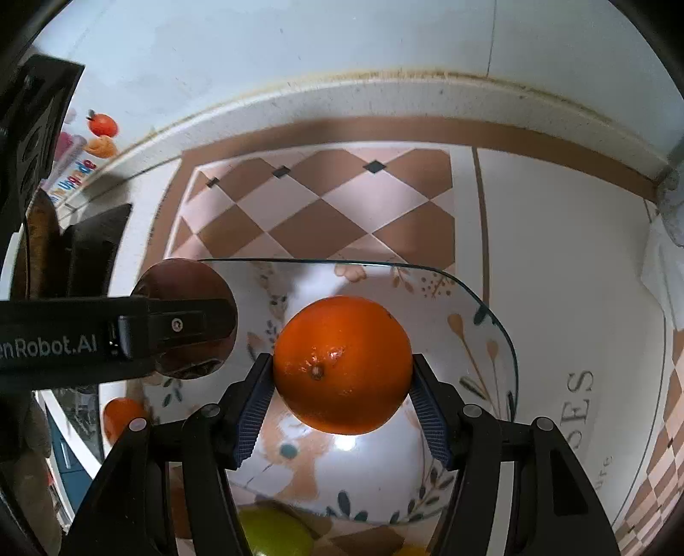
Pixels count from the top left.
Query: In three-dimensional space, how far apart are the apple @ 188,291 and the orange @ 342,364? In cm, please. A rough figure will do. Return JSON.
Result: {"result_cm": 8}
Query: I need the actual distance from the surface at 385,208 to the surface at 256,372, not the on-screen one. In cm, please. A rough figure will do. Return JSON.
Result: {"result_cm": 14}
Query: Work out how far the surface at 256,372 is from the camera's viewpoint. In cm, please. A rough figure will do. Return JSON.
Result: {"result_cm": 9}
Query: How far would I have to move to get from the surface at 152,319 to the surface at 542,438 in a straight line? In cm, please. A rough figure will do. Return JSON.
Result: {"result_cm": 13}
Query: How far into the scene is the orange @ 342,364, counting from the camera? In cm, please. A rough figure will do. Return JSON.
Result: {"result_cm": 9}
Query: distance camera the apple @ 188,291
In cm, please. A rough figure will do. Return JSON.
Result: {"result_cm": 11}
